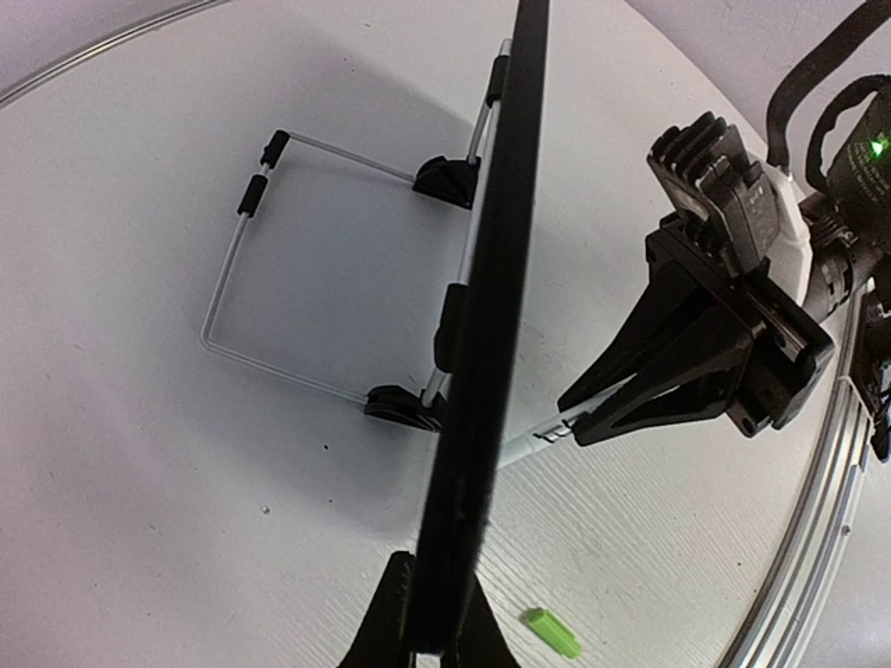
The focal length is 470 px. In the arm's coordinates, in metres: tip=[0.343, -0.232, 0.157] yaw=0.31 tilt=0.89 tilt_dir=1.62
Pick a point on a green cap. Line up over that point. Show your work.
Green cap: pixel (539, 619)
Where the gripper would land: (345, 536)
Gap right in the picture ≈ 0.112 m
Gap up in the picture ≈ -0.055 m
Picture right, in the arm's axes = (cos(yaw), sin(yaw)) = (cos(0.31), sin(0.31)) = (0.952, 0.305)
Picture up, in the arm's axes = (-sin(yaw), cos(yaw)) = (-0.305, 0.952)
Move = gap right × picture right + gap up × picture up = 0.112 × (0.952, 0.305) + (-0.055) × (-0.305, 0.952) = (0.123, -0.018) m
Goal = tip + move = (0.343, -0.232) + (0.123, -0.018) = (0.466, -0.250) m
Distance to move = √(0.123² + (-0.018)²) = 0.124 m
Already lined up (within 0.02 m)? 0.124 ≥ 0.02, so no
